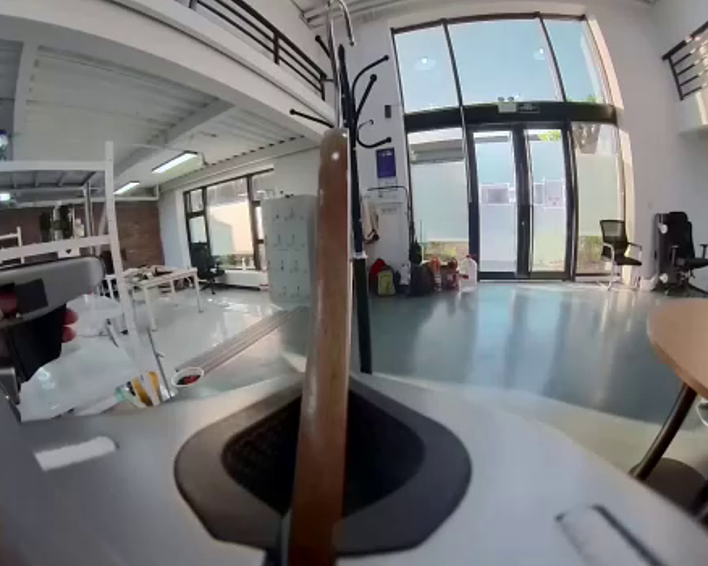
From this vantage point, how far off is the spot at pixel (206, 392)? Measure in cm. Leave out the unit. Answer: 162.9
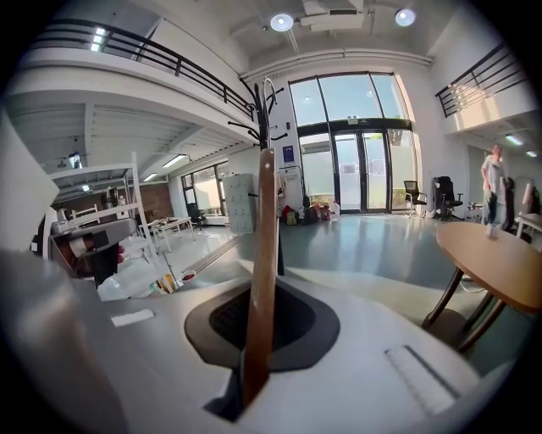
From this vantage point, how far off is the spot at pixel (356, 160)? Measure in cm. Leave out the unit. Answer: 299.2
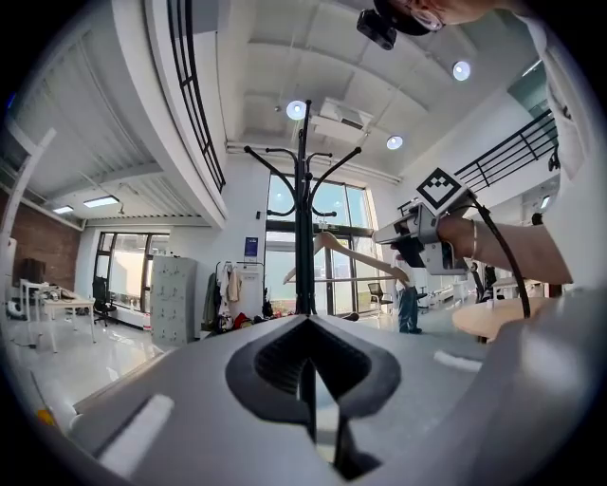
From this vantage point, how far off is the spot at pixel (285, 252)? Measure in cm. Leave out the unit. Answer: 356.3
